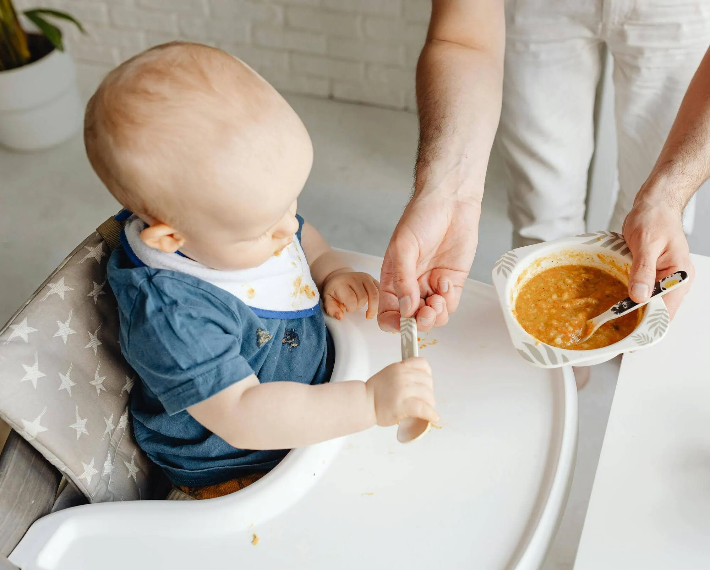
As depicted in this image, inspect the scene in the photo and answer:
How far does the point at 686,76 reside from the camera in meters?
1.25

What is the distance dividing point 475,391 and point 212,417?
333mm

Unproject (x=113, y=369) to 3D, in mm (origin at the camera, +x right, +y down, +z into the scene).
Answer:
(-304, 107, 814)

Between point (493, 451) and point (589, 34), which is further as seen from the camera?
point (589, 34)

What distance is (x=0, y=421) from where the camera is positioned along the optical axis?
49.5 inches

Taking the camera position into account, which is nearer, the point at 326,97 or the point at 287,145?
the point at 287,145

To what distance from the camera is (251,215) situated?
0.68m

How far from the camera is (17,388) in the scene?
26.8 inches

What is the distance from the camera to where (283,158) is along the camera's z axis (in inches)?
26.2

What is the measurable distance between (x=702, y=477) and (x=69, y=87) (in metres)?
2.25

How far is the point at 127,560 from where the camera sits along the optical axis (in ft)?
2.32

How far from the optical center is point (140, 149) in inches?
24.3

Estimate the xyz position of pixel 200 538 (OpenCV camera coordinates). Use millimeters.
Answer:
(-172, 283, 718)

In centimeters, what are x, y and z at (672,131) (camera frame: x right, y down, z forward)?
(53, -26, 107)

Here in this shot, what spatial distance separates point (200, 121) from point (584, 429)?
4.02 ft

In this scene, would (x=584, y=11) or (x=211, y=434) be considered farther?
(x=584, y=11)

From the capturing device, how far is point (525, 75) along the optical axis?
1.34 meters

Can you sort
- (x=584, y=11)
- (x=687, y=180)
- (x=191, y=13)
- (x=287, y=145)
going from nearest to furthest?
1. (x=287, y=145)
2. (x=687, y=180)
3. (x=584, y=11)
4. (x=191, y=13)

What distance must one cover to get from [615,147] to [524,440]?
135 cm

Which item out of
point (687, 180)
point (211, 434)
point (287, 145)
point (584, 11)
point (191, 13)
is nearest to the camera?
point (287, 145)

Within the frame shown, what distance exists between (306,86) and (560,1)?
4.57ft

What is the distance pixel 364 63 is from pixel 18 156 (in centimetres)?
128

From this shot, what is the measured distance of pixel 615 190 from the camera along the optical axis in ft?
6.45
